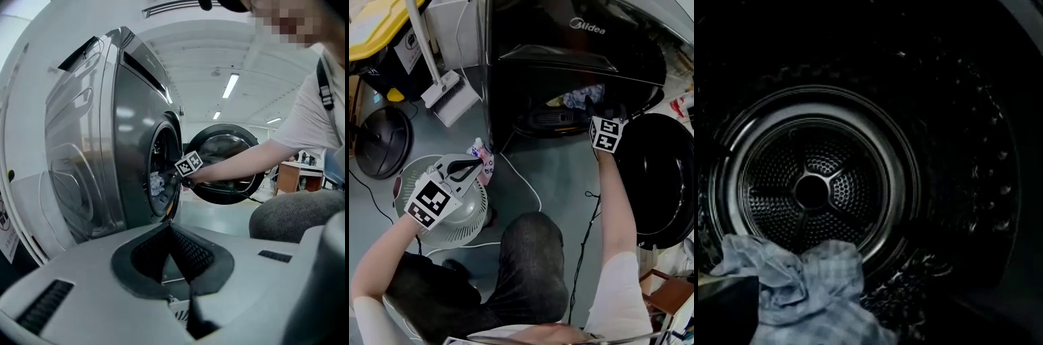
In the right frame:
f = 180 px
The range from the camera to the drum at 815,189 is 49.8 centimetres.
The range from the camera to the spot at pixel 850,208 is 51.3 centimetres.
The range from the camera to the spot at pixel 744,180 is 44.6 centimetres.
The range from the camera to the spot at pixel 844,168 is 52.0 centimetres.
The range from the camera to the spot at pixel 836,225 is 49.9 centimetres.
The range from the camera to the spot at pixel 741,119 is 43.2 centimetres.
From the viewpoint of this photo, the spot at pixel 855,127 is 52.8 centimetres away.
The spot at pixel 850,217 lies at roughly 51.0 centimetres from the camera.
